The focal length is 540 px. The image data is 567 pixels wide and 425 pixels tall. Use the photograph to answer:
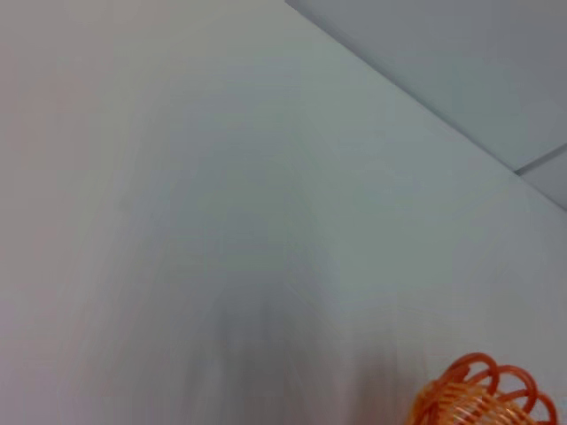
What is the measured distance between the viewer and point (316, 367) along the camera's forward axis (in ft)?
0.755

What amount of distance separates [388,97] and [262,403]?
0.273 m

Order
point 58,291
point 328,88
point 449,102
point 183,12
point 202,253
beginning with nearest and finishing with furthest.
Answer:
1. point 58,291
2. point 202,253
3. point 183,12
4. point 328,88
5. point 449,102

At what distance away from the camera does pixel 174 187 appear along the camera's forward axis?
22.3 cm

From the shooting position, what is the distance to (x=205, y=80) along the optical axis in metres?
0.269

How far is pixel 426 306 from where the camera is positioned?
30.5 centimetres

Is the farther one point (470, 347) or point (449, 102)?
point (449, 102)

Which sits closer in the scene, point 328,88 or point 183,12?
point 183,12

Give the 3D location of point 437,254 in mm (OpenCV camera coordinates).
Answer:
(100, 25, 341)

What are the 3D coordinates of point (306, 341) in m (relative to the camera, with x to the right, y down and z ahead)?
(0.013, 0.055, 0.233)

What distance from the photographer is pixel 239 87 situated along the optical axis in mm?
285

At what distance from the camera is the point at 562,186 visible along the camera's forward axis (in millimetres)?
549

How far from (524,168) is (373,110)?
0.222 metres

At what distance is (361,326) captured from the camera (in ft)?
0.852

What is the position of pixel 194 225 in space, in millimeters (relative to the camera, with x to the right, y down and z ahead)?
(-34, 4, 220)

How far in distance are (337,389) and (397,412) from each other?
1.44 inches

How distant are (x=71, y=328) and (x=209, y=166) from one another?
0.324 feet

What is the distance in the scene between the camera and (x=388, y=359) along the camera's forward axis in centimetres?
26.2

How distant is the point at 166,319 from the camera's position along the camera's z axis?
0.191 m

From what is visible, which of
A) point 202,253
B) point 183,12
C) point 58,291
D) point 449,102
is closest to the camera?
point 58,291

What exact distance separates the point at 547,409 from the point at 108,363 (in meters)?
0.287

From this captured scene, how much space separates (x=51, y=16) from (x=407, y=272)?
21.9cm

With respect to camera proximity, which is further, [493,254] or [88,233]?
[493,254]
